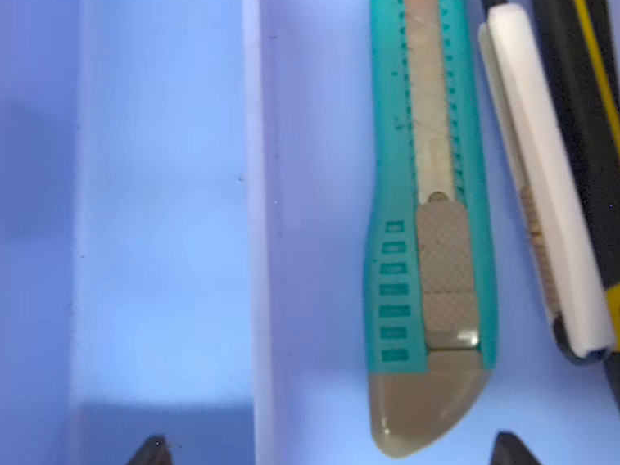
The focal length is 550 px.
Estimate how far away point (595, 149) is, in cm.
14.3
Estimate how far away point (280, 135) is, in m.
0.16
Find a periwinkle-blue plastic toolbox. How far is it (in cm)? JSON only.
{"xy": [152, 175], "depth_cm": 23.5}
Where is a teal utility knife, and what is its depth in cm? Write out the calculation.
Position in the image: (431, 318)
Edges: (376, 152), (482, 146)
Apparent span = sqrt((482 - 376)**2 + (152 - 146)**2) = 106 px
Actual span ~ 2.8 cm
Distance = focal length * actual span / apparent span = 550 * 2.8 / 106 = 14.5 cm
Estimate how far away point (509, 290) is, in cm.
14.9
